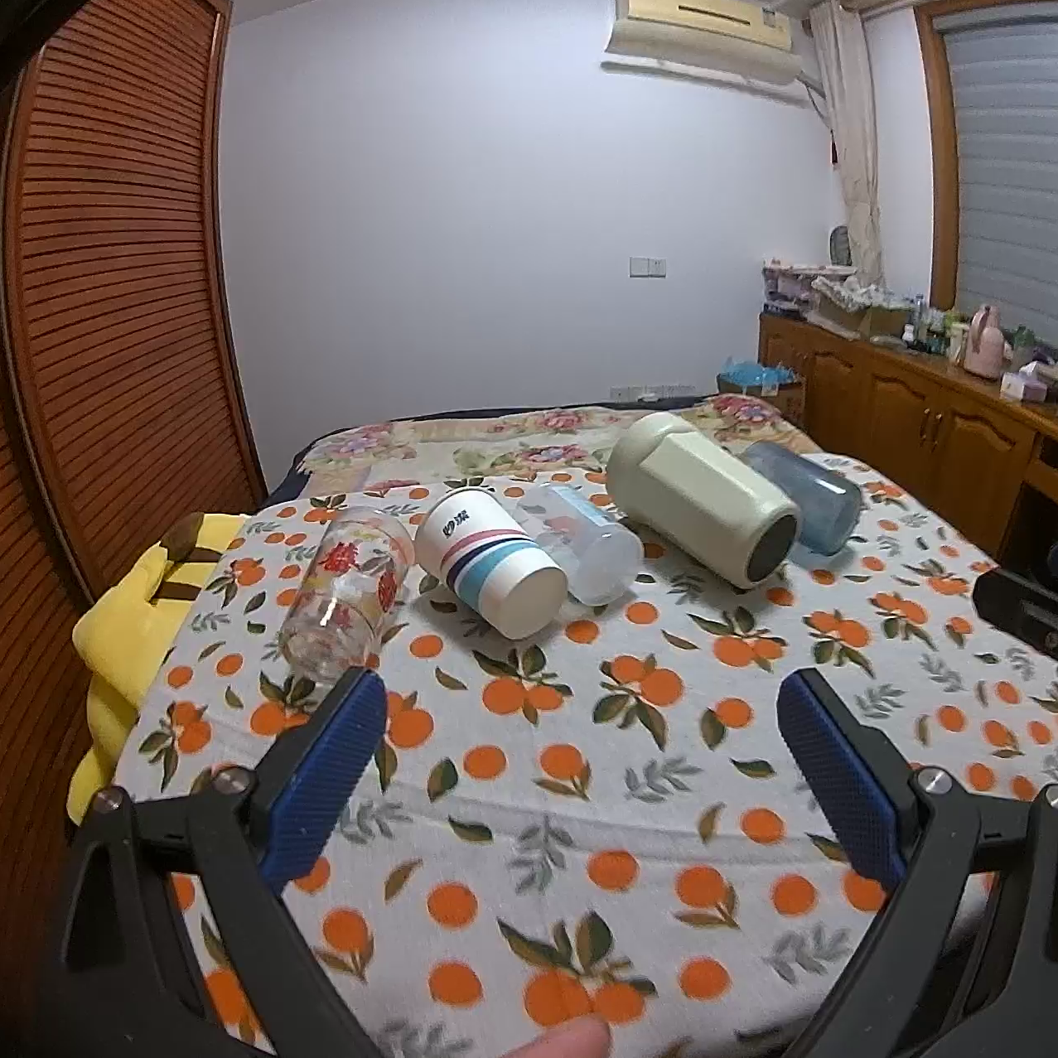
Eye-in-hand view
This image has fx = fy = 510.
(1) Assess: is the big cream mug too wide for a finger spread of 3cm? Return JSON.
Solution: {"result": true}
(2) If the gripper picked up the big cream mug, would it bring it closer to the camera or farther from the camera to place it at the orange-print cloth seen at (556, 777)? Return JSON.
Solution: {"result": "closer"}
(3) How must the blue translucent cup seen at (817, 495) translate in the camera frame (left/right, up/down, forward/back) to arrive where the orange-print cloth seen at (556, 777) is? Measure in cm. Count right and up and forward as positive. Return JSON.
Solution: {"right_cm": -19.2, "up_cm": -14.2, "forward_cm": -14.1}
